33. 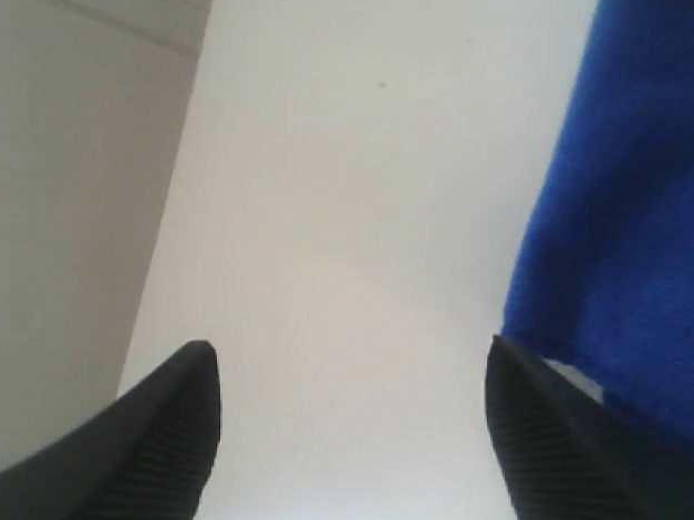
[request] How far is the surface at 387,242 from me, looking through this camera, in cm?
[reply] 21.2
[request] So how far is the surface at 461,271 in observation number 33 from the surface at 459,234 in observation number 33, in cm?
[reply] 1.3
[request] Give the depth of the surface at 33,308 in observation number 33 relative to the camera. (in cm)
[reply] 47.7
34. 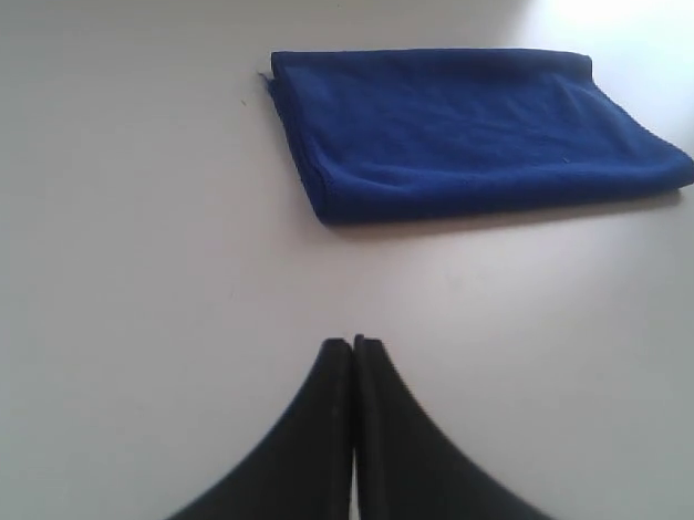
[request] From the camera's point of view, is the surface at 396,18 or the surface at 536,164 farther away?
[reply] surface at 396,18
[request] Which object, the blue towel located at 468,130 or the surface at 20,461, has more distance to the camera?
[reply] blue towel located at 468,130
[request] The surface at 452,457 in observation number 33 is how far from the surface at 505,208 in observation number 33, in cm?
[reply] 8.1
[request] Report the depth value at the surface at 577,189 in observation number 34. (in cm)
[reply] 33.9
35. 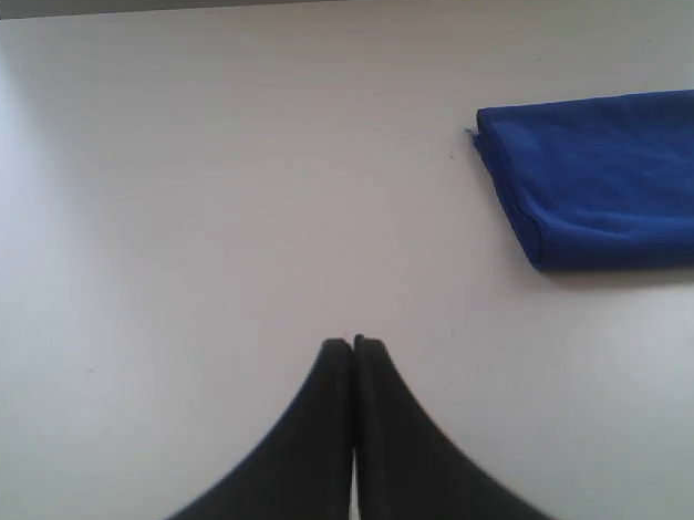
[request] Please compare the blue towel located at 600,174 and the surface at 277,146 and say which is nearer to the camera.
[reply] blue towel located at 600,174
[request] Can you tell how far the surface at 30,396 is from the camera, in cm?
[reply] 24.8
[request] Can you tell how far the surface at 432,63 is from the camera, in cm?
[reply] 50.4
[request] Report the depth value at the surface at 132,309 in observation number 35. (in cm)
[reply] 28.6
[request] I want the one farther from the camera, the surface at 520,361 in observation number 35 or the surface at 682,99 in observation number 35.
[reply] surface at 682,99 in observation number 35
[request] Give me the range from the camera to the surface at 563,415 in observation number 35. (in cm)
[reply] 24.3
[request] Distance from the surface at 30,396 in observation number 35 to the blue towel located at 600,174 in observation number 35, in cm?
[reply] 32.7
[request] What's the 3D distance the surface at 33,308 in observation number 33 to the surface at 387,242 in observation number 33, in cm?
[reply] 39.3
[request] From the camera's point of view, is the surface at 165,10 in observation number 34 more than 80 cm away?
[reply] No
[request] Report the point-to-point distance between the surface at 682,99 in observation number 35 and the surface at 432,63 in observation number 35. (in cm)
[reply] 21.1
